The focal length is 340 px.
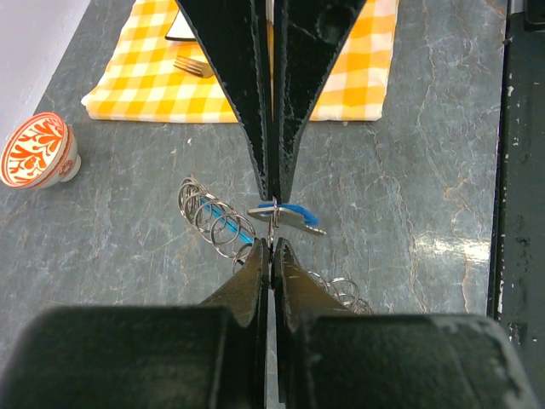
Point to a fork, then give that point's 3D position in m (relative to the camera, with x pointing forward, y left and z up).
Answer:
[193,66], at (0.471, 0.119, 0.197)

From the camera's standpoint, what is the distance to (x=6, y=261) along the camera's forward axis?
1.552 feet

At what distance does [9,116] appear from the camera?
1.875 ft

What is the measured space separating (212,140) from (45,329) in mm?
409

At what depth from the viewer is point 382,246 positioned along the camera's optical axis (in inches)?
12.42

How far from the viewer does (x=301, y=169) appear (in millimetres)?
370

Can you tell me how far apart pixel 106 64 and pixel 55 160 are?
0.222 meters

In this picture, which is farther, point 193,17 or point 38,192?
point 38,192

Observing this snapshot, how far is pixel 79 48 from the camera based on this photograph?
59.9 centimetres

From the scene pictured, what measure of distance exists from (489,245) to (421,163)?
0.097m

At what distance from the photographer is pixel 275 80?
92mm

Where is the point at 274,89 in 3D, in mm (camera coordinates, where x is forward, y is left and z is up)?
(95, 1, 33)

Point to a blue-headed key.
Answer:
(294, 213)

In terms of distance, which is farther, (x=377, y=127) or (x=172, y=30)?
(x=172, y=30)

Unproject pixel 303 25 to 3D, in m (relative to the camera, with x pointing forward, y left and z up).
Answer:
(0.075, -0.006, 0.041)

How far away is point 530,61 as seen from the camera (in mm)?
327

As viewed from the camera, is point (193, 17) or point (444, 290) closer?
point (193, 17)

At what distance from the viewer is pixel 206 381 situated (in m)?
0.030

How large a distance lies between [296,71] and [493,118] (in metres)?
0.317

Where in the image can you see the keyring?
[213,219]
